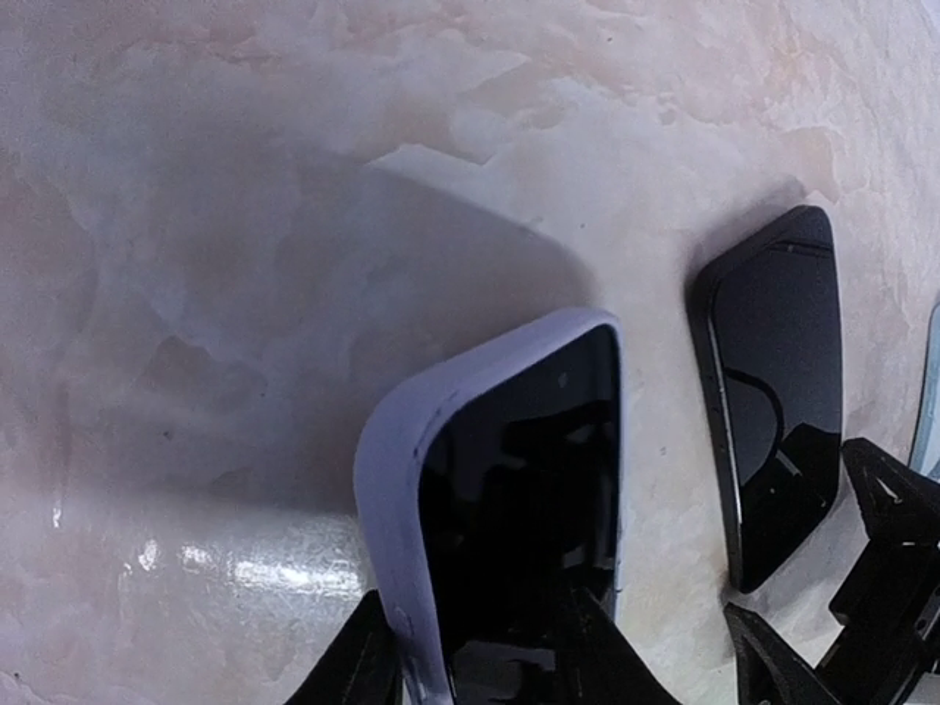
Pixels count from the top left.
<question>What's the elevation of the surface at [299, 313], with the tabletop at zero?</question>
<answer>0.0 inches</answer>
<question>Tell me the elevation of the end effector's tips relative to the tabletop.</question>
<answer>1.2 inches</answer>
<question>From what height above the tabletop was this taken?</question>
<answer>4.0 inches</answer>
